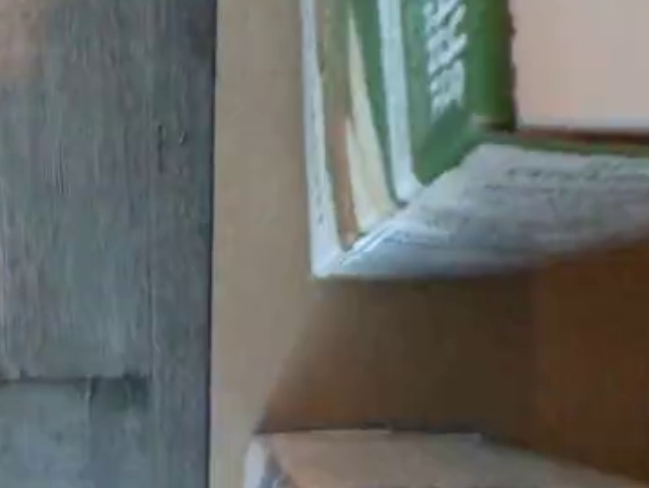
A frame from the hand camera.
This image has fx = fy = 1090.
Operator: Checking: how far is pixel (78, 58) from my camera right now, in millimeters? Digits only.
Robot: 405
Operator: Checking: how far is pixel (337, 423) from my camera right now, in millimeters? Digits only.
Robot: 315
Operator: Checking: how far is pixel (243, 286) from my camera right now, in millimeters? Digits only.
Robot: 319
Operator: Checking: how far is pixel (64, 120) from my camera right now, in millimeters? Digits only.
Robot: 401
